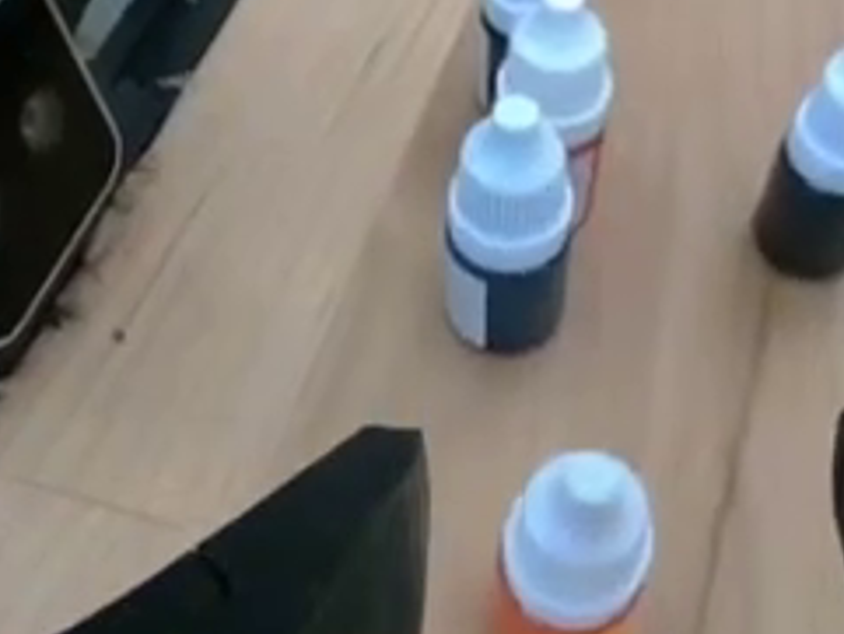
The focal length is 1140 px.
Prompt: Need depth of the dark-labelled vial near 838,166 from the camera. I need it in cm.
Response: about 17.2 cm

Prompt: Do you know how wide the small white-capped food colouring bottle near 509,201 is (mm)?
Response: about 17 mm

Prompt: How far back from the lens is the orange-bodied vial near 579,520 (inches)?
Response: about 4.8 in

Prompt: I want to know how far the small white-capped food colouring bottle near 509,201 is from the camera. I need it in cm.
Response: about 15.4 cm

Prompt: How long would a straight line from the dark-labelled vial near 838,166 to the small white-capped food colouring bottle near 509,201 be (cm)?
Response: about 5.3 cm

